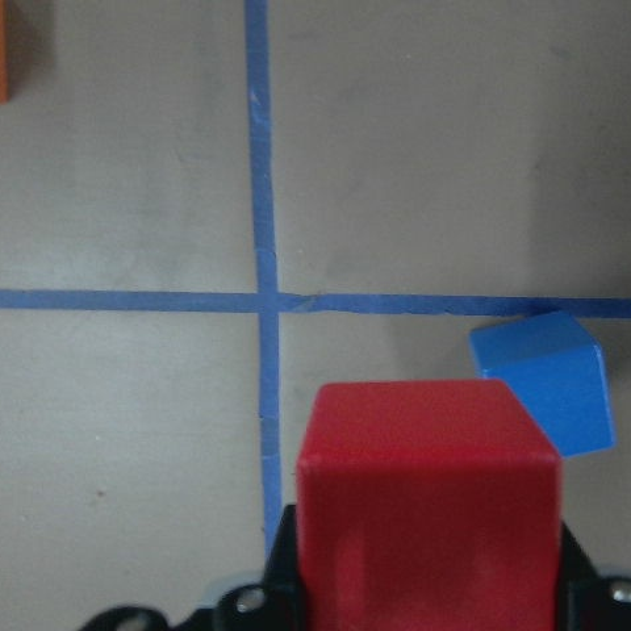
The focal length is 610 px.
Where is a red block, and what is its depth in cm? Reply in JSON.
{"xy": [429, 479], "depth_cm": 11.4}
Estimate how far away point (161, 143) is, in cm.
27.7
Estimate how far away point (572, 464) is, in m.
0.321
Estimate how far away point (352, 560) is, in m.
0.116
